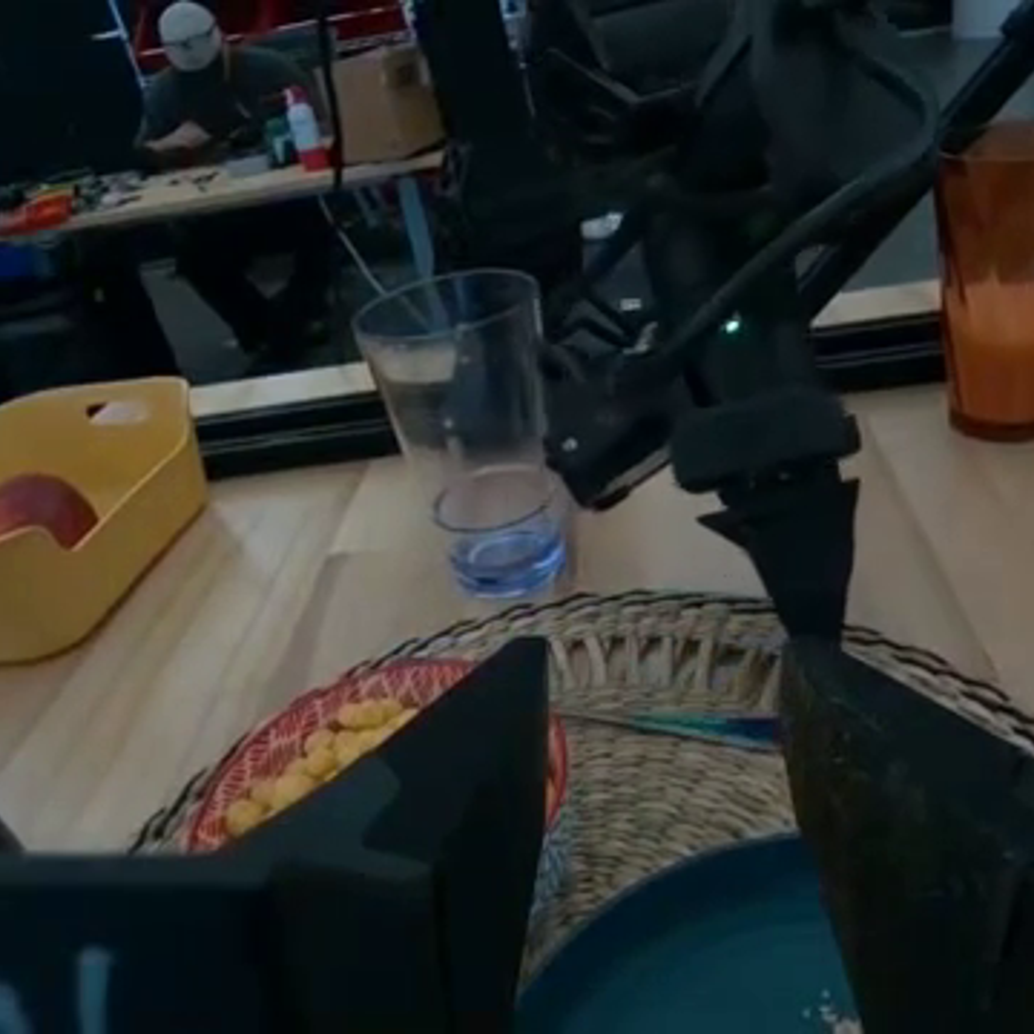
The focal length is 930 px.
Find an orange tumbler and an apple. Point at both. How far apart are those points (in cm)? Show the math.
Orange tumbler: at (1026, 188), depth ~ 45.9 cm
Apple: at (30, 501), depth ~ 49.8 cm
Gap in the image plane ~ 54.2 cm
Depth gap = 49.8 - 45.9 = 3.9 cm
Total distance = sqrt(gap in the image plane**2 + depth gap**2) = sqrt(54.2**2 + 3.9**2) = 54.3 cm
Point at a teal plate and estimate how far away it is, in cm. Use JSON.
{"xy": [699, 957], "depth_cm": 26.2}
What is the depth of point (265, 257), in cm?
319.2
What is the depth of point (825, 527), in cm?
32.3
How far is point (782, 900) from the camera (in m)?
0.27
